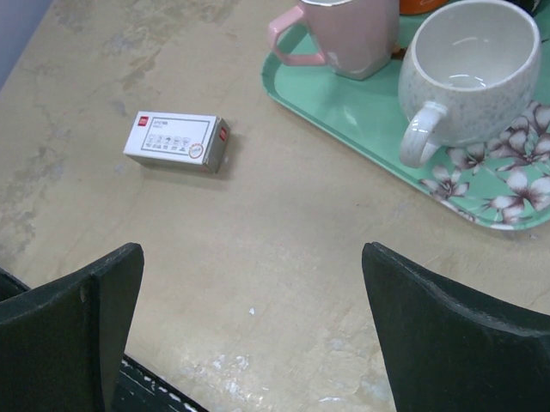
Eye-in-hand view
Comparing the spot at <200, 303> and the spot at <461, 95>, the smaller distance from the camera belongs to the spot at <461, 95>.
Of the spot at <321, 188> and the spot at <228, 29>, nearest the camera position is the spot at <321, 188>.
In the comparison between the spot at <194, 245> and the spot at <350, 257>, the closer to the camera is the spot at <350, 257>.
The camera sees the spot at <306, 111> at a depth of 39.3 centimeters.
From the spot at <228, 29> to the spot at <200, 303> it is 33.9 centimeters.
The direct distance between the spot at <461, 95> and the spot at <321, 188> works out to 14.5 centimeters.
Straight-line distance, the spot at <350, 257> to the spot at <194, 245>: 16.1 centimeters.
